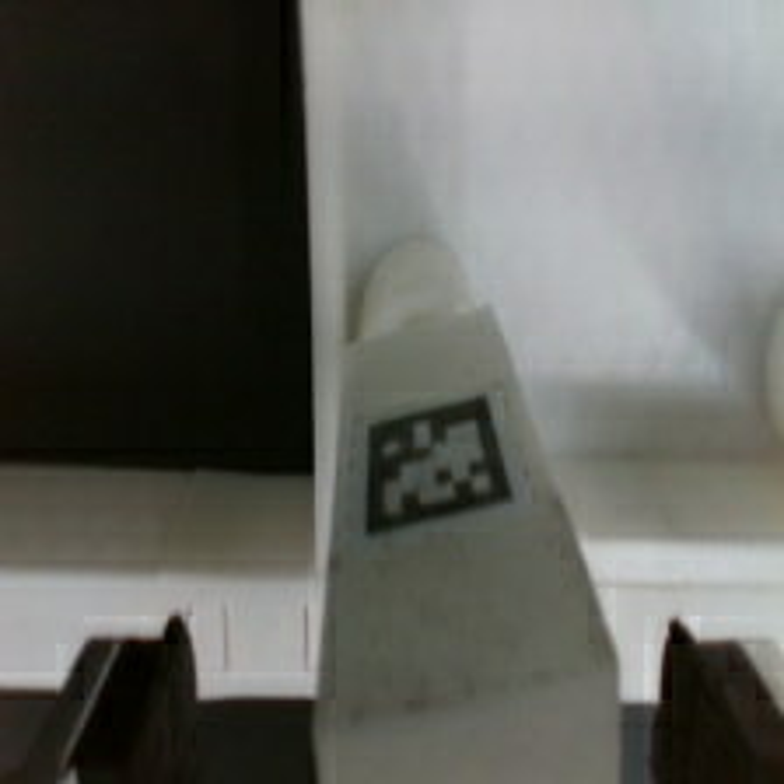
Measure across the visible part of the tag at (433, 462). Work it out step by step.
True size ≈ 2.1 cm
Edges: (368, 479), (497, 447)
Size in pixels = sqrt((497 - 368)^2 + (479 - 447)^2) = 133 px
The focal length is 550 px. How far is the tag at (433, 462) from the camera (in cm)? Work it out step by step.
Depth = focal length * true size / size in pixels = 550 * 2.1 / 133 = 8.7 cm
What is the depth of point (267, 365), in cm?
15.5
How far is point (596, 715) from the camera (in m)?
0.06
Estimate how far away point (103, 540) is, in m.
0.14
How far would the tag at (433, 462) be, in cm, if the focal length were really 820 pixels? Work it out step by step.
Depth = focal length * true size / size in pixels = 820 * 2.1 / 133 = 12.9 cm
